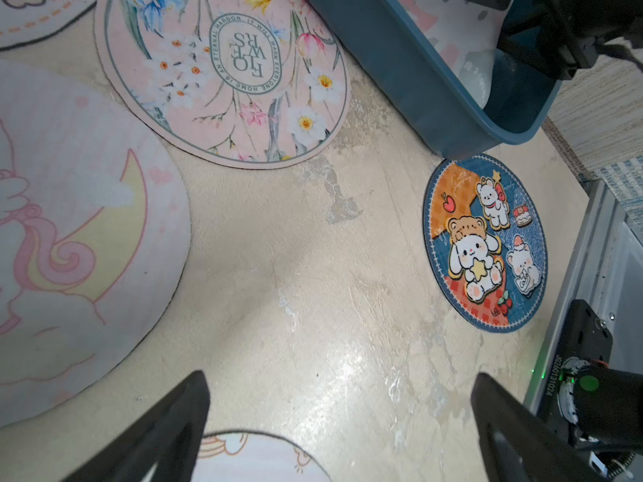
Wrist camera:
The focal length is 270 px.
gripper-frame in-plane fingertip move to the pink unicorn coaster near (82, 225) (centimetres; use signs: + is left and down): (14.5, -2.6)
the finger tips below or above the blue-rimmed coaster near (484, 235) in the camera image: below
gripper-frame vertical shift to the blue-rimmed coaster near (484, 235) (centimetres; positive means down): 3.9
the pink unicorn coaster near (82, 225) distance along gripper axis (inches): 2.8
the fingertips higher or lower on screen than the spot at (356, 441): higher
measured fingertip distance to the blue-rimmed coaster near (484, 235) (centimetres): 23.7
